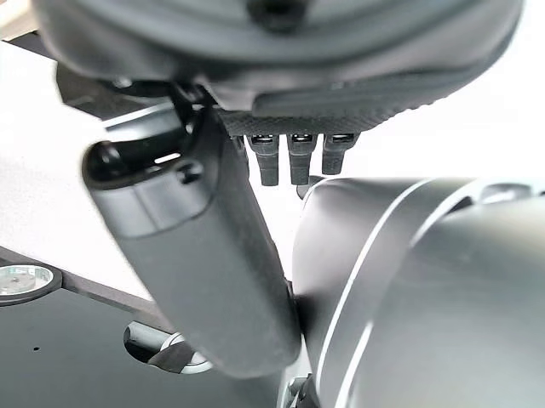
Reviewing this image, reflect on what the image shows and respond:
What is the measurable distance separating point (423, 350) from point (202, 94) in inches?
3.09

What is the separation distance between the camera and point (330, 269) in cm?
8.6

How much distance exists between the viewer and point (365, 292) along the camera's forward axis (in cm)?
7.3

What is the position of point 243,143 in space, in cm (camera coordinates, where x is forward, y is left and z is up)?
(14.9, 1.7, 3.9)

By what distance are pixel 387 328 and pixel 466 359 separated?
0.017 m

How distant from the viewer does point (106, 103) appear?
0.055m

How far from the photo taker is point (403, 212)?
0.250ft

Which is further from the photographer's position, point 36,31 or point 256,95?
point 36,31

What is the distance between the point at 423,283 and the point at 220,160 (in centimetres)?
5.8

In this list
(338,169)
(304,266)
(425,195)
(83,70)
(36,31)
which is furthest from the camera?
(36,31)

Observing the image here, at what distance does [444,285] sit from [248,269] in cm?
4.8

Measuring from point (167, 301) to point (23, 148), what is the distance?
2.817 feet

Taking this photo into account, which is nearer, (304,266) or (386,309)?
(386,309)

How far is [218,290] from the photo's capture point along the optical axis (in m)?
0.067

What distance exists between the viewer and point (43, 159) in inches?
25.22

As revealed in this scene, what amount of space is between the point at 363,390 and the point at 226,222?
55 mm

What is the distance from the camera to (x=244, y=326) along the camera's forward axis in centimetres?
7.5

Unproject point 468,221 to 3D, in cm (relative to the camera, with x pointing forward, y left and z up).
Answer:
(6.6, -5.0, -0.3)

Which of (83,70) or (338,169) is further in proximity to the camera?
(338,169)

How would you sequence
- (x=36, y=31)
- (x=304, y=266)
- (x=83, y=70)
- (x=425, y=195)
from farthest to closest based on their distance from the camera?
(x=36, y=31) → (x=304, y=266) → (x=425, y=195) → (x=83, y=70)

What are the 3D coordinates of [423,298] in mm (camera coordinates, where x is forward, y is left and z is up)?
(62, -36, -22)

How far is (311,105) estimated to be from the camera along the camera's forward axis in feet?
0.222

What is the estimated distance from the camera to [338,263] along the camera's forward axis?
0.277 ft
